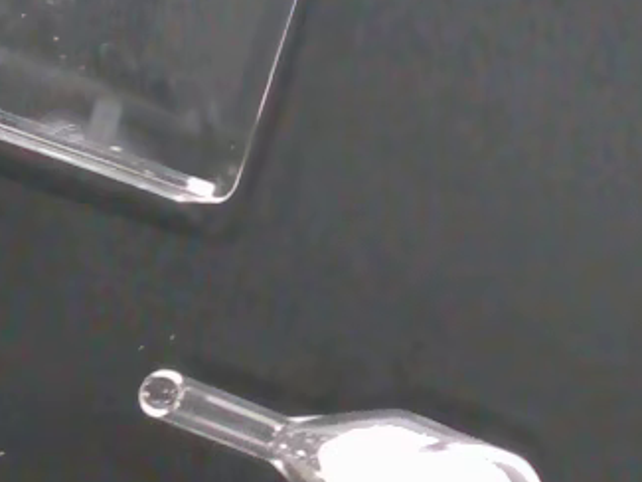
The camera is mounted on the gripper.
How far away does pixel [228, 62] sit from the point where this was shot?
32.9 centimeters

Depth estimate for pixel [522, 0], please.
35.8 centimeters

what depth is pixel [277, 247] at
32.2 centimeters

i need the depth for pixel [400, 291]
32.8 centimeters

I'd like the distance from the camera to pixel [267, 32].
33.4 centimeters

Compute the depth of pixel [411, 6] in camera coordinates.
34.9 centimeters

